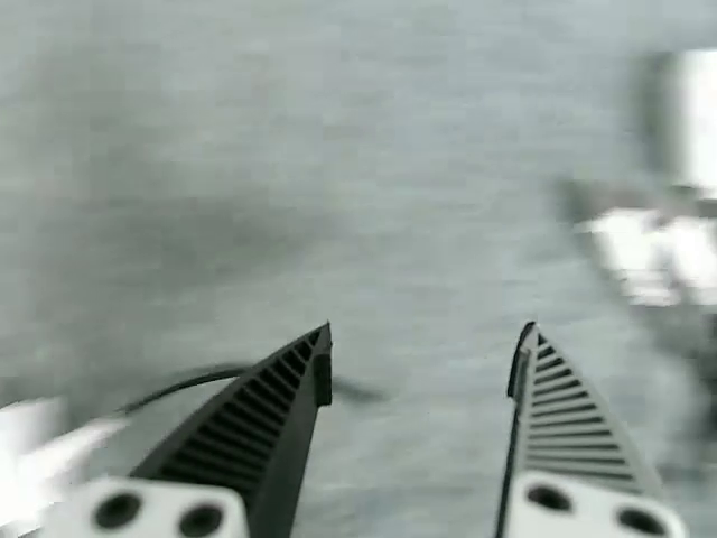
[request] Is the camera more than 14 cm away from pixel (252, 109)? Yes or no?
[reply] yes
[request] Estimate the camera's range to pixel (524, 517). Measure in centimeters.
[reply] roughly 6.8 cm
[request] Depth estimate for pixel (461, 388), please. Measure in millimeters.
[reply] roughly 209 mm
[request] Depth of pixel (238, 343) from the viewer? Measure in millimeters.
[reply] roughly 227 mm
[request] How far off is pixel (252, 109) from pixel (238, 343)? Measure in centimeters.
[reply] roughly 10.7 cm
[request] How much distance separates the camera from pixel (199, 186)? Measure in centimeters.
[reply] roughly 23.6 cm
